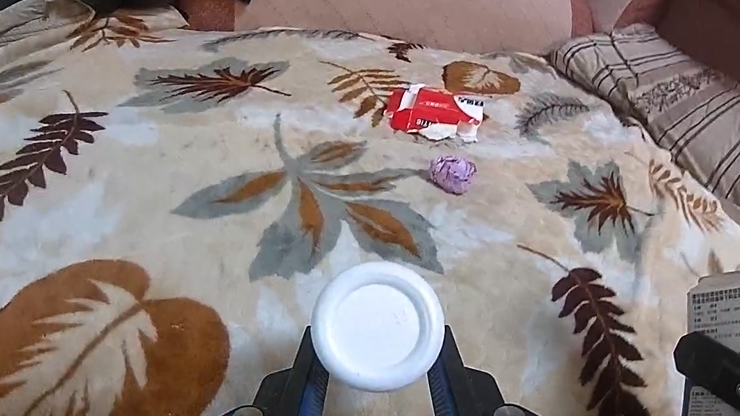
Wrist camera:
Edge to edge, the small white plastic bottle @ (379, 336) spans 3.2 cm.
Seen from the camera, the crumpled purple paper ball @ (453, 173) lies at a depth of 28.3 cm.
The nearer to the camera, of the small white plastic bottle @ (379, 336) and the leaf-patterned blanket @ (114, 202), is the small white plastic bottle.
